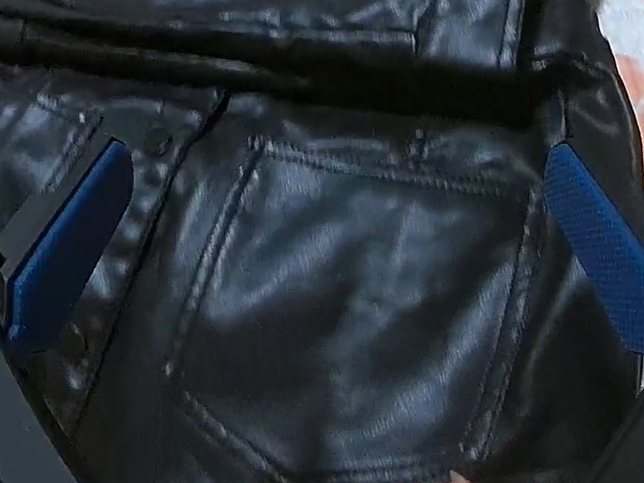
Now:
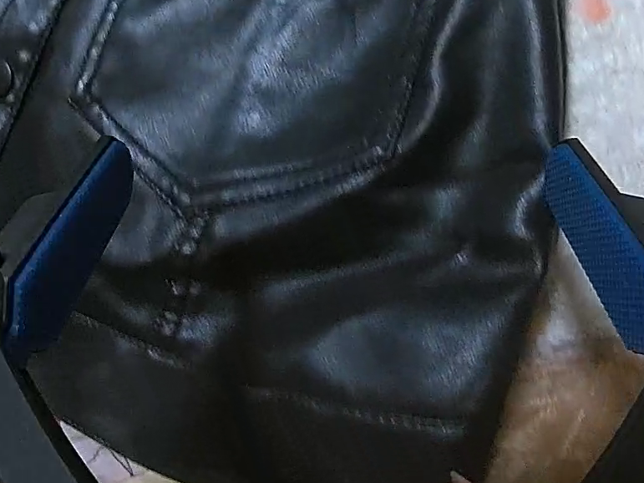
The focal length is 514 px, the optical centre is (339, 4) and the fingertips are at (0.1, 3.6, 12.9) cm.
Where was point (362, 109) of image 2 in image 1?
[456, 418]
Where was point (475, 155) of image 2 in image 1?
[559, 453]
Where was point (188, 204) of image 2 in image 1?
out of view
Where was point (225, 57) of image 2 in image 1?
[318, 358]
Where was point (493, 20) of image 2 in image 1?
[580, 332]
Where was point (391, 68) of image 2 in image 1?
[483, 379]
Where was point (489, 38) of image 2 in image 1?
[578, 355]
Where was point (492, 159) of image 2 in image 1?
[573, 455]
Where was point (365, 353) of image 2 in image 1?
out of view
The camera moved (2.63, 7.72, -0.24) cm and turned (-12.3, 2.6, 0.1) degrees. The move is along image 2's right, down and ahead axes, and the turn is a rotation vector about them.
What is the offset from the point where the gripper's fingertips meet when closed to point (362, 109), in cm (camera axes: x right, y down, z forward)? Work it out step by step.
Same point in image 1: (456, 418)
Lens distortion: too large to triangulate
Estimated depth ≈ 16.4 cm
Right of the camera = (x - centre x) × depth / focal length = (362 - 339) × 16.4 / 514 = 0.7 cm
Down from the camera = (y - centre y) × depth / focal length = (109 - 4) × 16.4 / 514 = 3.4 cm
From the fingertips = (right, down, depth) - fingertips = (0.7, 3.4, 16.4) - (0.1, 3.6, 12.9) = (0.6, -0.2, 3.5) cm
Between the fingers? no
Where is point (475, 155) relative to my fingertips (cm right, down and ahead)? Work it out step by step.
Same point in image 1: (559, 453)
Lens distortion: too large to triangulate
Estimated depth ≈ 14.5 cm
Right of the camera ≈ 4.1 cm
Down from the camera ≈ 4.5 cm
From the fingertips = (right, down, depth) - fingertips = (4.1, 4.5, 14.5) - (0.1, 3.6, 12.9) = (4.0, 0.9, 1.6) cm
Between the fingers? maybe
